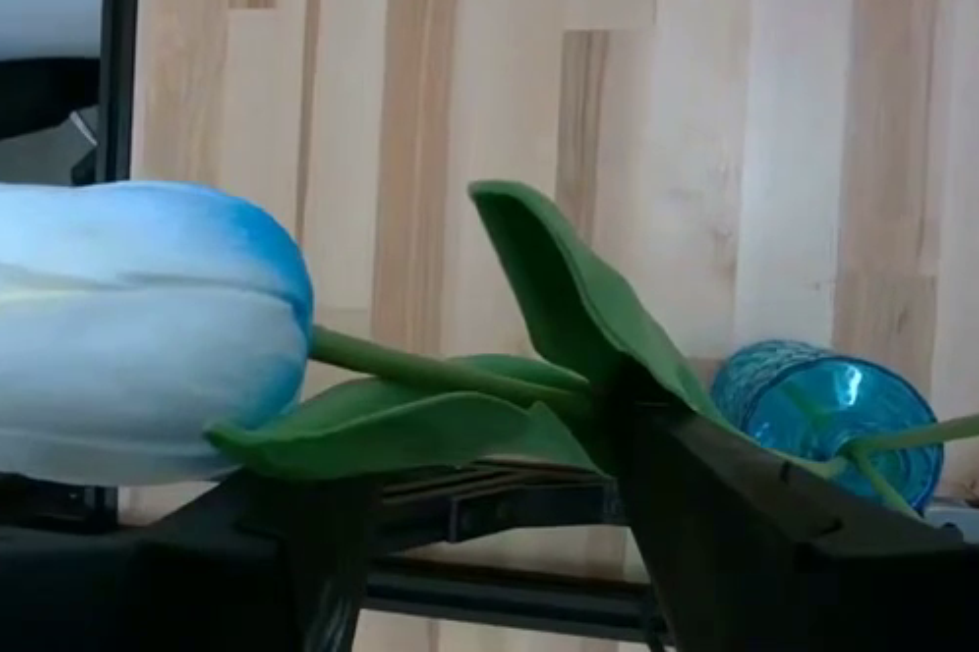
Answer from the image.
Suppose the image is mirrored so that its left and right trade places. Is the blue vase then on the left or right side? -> Left.
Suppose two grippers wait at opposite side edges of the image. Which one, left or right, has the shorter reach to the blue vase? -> Right.
